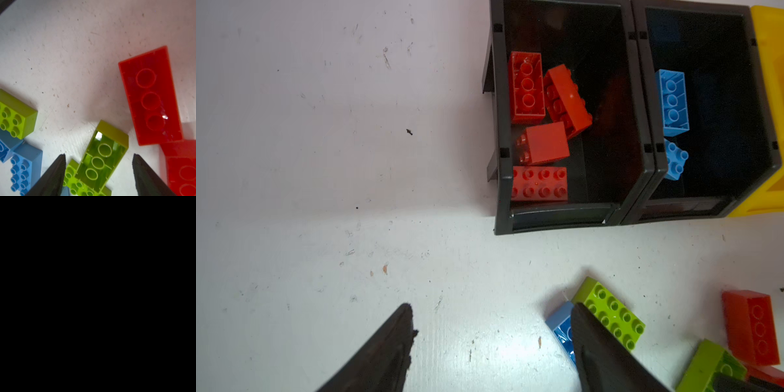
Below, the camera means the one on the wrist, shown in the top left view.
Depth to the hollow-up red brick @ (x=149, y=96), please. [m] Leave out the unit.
0.080
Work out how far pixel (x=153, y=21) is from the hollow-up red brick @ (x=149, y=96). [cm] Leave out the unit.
5.6
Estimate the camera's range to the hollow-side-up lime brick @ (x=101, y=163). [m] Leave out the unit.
0.107
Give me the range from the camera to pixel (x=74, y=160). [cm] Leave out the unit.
14.2
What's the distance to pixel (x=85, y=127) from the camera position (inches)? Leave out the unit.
5.0
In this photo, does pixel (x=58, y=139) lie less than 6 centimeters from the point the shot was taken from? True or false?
false
